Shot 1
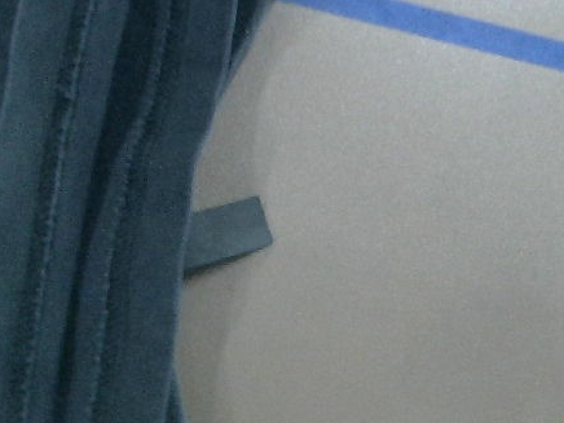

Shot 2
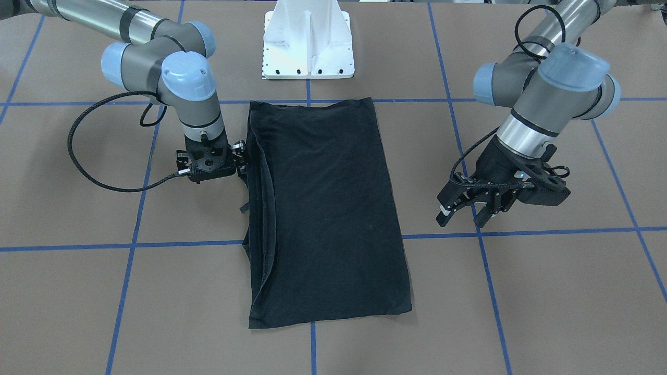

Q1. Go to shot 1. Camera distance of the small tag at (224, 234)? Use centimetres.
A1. Roughly 18.6 centimetres.

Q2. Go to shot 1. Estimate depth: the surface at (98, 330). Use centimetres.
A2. Roughly 17.8 centimetres.

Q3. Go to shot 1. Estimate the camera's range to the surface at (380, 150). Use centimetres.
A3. Roughly 19.2 centimetres.

